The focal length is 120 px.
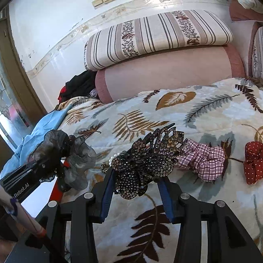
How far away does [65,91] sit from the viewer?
0.848m

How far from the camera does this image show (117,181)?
0.366 ft

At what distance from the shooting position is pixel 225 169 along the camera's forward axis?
0.520 feet

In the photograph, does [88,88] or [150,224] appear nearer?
[150,224]

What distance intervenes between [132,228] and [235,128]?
0.930 ft

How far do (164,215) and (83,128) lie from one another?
1.379 ft

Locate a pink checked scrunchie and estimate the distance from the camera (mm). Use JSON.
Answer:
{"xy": [204, 160], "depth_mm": 159}

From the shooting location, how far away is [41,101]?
1084 mm

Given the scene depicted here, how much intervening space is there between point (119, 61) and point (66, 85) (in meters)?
0.570

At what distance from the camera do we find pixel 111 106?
1.761 feet

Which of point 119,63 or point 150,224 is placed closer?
point 150,224

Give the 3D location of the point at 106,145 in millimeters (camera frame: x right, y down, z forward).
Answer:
(-65, 36, 322)

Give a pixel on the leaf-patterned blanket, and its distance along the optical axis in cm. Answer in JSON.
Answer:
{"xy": [208, 113], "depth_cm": 28.1}

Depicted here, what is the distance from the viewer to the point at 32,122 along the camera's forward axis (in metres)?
0.990

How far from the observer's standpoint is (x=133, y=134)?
32.0 centimetres

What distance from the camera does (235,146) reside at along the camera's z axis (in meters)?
0.177

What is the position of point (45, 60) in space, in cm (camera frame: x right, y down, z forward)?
(-84.7, -71.1, 84.8)

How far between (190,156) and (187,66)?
18.20 inches

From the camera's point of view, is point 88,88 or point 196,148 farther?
point 88,88

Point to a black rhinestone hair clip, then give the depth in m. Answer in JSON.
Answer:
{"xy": [148, 160], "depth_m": 0.107}
